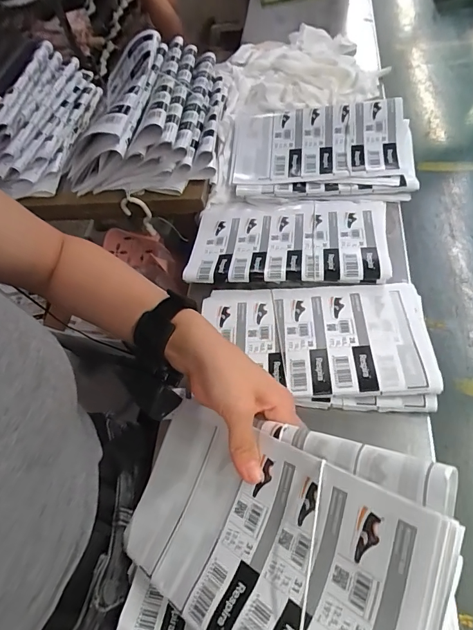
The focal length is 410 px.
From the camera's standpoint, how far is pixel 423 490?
0.224 m

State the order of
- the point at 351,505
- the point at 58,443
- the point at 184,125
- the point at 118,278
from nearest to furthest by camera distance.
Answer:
the point at 58,443
the point at 351,505
the point at 118,278
the point at 184,125

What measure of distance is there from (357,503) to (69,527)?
21.6 cm

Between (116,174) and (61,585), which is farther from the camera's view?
(116,174)

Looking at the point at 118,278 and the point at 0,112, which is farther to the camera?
the point at 0,112

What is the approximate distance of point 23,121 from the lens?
1.973 ft

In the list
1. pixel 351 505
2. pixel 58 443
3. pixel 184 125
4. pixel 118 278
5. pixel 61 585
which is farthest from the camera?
pixel 184 125

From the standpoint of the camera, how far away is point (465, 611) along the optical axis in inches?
12.96

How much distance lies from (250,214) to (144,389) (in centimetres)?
30.4

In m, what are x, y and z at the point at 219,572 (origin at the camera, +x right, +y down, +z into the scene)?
(-0.012, 0.182, 0.288)

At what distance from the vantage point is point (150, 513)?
0.353 meters

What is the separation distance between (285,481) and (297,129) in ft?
1.660

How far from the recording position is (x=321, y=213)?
1.773 ft

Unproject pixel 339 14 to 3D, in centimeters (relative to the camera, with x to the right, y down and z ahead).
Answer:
(25.1, -73.2, 99.3)

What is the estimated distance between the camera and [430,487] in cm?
22.2

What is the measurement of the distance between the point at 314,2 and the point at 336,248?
919 millimetres

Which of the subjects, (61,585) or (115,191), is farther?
(115,191)

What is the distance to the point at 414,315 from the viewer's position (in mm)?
434

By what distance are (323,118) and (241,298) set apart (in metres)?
0.320

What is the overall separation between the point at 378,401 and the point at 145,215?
415 millimetres

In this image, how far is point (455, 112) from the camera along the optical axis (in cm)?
77.6

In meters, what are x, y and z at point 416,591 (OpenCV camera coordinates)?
(0.093, 0.144, 0.213)

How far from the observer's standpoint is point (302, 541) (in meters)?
0.265
